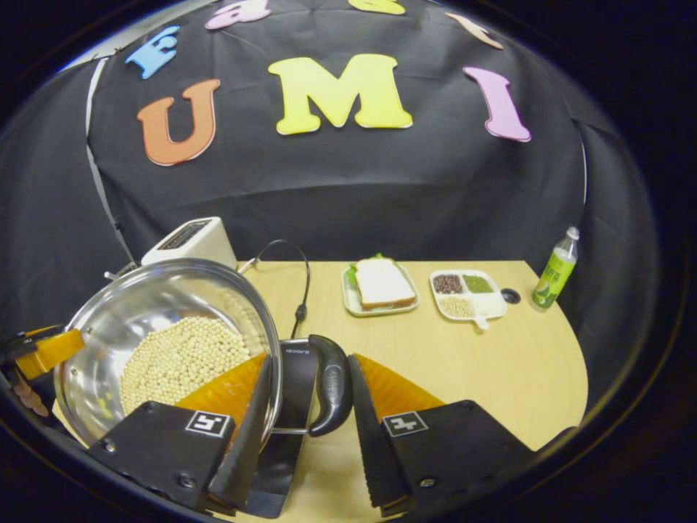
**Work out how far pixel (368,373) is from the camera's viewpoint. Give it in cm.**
roughly 11.6 centimeters

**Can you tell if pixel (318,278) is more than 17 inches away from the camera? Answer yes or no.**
yes

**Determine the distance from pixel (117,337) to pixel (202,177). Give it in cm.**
roughly 56.9 centimeters

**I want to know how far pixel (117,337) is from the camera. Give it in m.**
roughly 0.162 meters

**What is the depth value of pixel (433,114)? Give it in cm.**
roughly 48.4 centimeters

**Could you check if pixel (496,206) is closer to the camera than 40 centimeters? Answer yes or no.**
no

